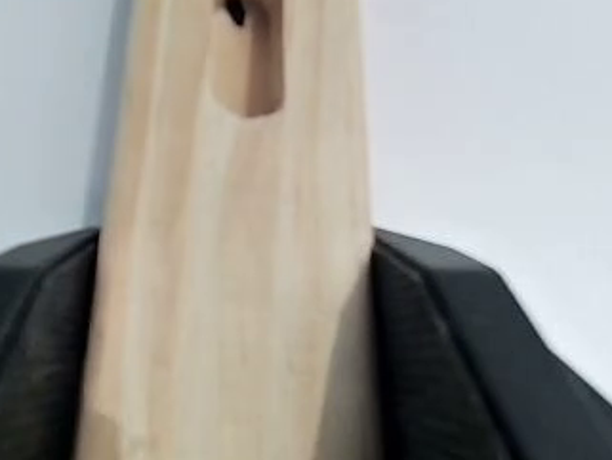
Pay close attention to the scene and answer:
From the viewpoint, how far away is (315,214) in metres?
0.087

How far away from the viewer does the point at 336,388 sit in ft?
0.254

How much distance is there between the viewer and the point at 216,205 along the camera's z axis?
0.280 ft

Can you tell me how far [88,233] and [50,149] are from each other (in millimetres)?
24

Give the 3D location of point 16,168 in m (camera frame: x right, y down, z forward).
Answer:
(-0.052, -0.011, 0.097)

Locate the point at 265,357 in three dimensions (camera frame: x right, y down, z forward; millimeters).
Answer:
(-5, 17, 76)

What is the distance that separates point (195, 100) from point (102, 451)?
5.5 centimetres

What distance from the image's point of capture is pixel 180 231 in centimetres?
8.2

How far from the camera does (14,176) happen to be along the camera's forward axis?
96mm

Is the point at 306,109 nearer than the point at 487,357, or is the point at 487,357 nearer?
the point at 487,357

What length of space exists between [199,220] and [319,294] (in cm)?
2.0

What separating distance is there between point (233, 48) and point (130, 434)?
0.217ft

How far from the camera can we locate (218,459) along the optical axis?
0.073 m

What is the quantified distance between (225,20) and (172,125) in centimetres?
2.5

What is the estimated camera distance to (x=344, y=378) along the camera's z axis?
0.256 feet

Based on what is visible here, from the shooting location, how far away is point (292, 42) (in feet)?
0.327

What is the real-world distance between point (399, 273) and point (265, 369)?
0.021 meters

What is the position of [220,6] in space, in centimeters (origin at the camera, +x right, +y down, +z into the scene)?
(-1.6, -4.1, 10.4)

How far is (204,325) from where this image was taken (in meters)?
0.076
